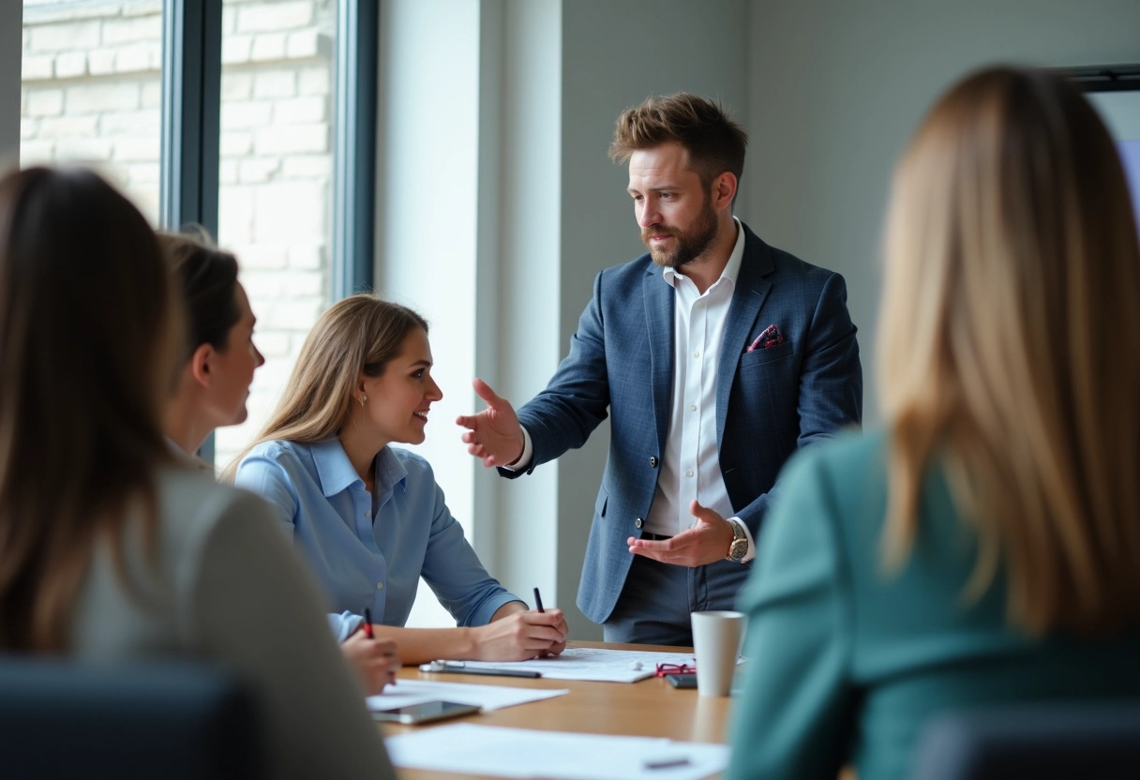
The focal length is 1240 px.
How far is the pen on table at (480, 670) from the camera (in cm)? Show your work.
Opposite edges: (420, 665), (541, 672)
Real span ≈ 20.7 cm
Apparent span = √((541 − 420)² + (672 − 665)²) = 121 px
Depth = focal length × real span ÷ apparent span = 1240 × 20.7 ÷ 121 = 212.1 cm
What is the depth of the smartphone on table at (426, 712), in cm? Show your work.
Opposite edges: (380, 721), (473, 705)
Real span ≈ 13.0 cm
Apparent span = √((473 − 380)² + (721 − 705)²) = 94 px
Depth = focal length × real span ÷ apparent span = 1240 × 13.0 ÷ 94 = 171.5 cm
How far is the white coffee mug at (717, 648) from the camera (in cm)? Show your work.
Opposite edges: (717, 611), (717, 697)
Real span ≈ 12.9 cm
Apparent span = 697 − 611 = 86 px
Depth = focal length × real span ÷ apparent span = 1240 × 12.9 ÷ 86 = 186.0 cm
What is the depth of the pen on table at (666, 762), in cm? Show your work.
Opposite edges: (643, 764), (690, 760)
Real span ≈ 5.4 cm
Apparent span = √((690 − 643)² + (764 − 760)²) = 47 px
Depth = focal length × real span ÷ apparent span = 1240 × 5.4 ÷ 47 = 142.5 cm
